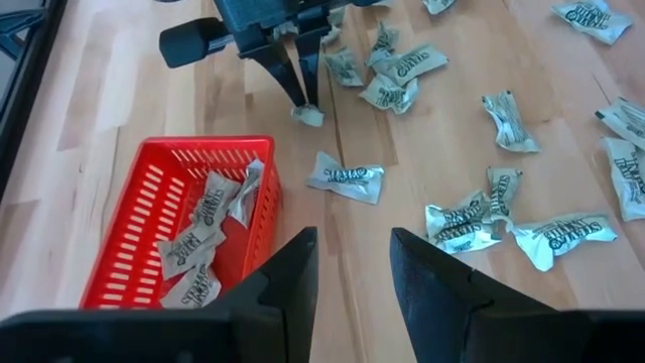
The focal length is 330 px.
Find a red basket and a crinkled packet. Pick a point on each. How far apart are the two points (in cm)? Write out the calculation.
Red basket: at (175, 160), depth: about 26.8 cm
Crinkled packet: at (355, 183), depth: about 26.1 cm
Gap across the image: about 14.8 cm
Depth gap = 26.8 - 26.1 = 0.7 cm
Straight-line distance = sqrt(gap across the image^2 + depth gap^2) = sqrt(14.8^2 + 0.7^2) = 14.8 cm
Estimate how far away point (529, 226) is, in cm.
22.1
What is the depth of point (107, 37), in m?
0.41
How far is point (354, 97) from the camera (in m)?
0.30
